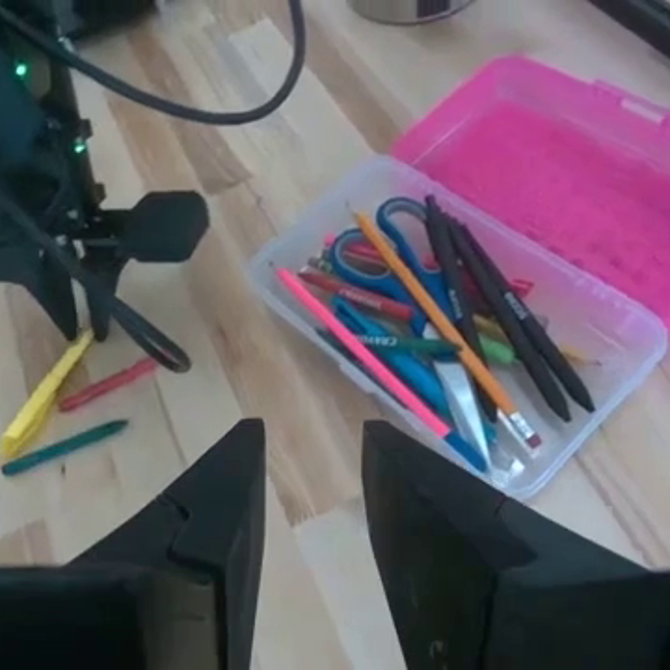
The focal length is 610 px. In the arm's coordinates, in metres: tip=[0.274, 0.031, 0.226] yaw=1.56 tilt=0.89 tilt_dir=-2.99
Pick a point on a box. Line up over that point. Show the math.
Box: pixel (460, 354)
Spot straight below the gripper: (370, 599)
Offset right in the image ≈ 0.064 m
Offset up in the image ≈ 0.127 m
Image right, in the arm's axes = (cos(yaw), sin(yaw)) = (cos(1.56), sin(1.56)) = (0.011, 1.000)
Image up, in the arm's axes = (-sin(yaw), cos(yaw)) = (-1.000, 0.011)
Move = offset right · image right + offset up · image up = 0.064 · (0.011, 1.000) + 0.127 · (-1.000, 0.011) = (-0.126, 0.065) m
Target = tip + move = (0.274, 0.031) + (-0.126, 0.065) = (0.148, 0.096) m
Distance to move = √((-0.126)² + 0.065²) = 0.142 m
Lined up before the move (within 0.02 m)? 0.142 ≥ 0.02, so no
